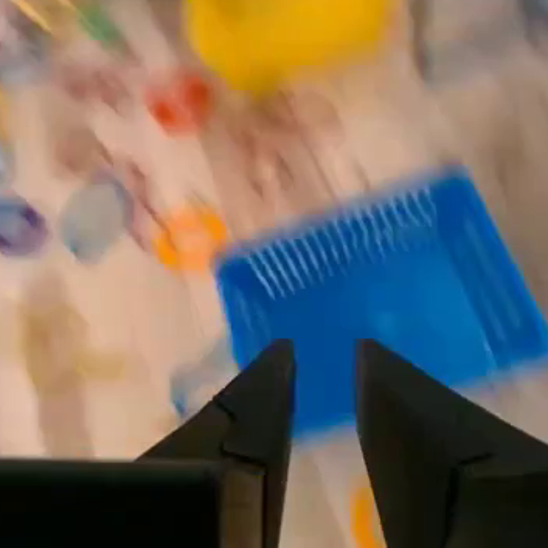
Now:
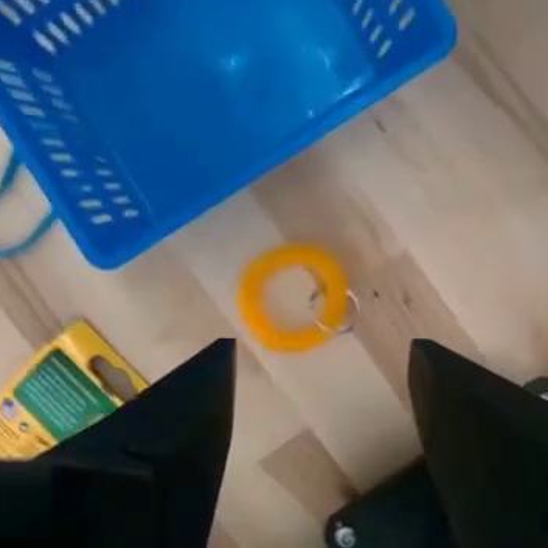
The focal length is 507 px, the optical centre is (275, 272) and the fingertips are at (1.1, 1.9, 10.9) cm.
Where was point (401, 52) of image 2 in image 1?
[515, 342]
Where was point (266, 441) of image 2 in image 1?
out of view
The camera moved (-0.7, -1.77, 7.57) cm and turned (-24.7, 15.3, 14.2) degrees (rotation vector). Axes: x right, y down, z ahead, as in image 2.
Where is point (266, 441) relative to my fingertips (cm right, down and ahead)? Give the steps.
In image 1: out of view, so can't triangulate
Depth by eye ≈ 24.8 cm
Right of the camera = (x - centre x) × depth / focal length = (266 - 275) × 24.8 / 507 = -0.4 cm
Down from the camera = (y - centre y) × depth / focal length = (441 - 272) × 24.8 / 507 = 8.3 cm
Offset = (right, down, depth) - fingertips = (-0.4, 8.3, 24.8) - (1.1, 1.9, 10.9) = (-1.5, 6.4, 13.9) cm
Would the fingertips close on that exact spot? no
